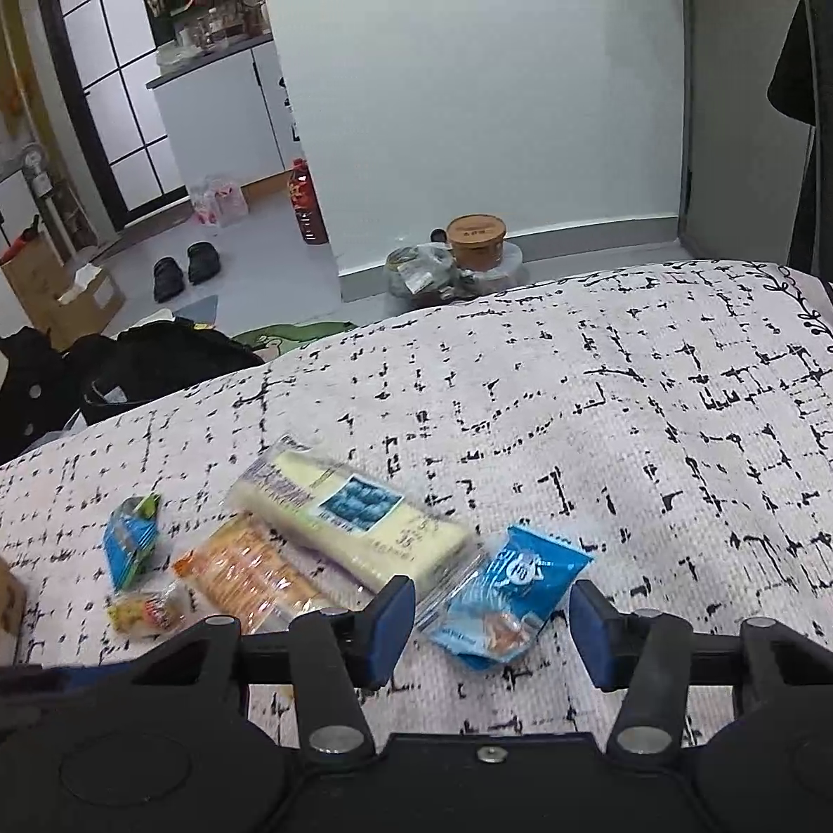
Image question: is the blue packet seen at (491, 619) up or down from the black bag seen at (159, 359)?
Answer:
down
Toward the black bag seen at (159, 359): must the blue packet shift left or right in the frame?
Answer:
left
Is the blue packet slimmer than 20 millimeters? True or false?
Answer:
false
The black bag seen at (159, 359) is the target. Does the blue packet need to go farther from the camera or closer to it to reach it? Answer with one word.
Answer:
farther
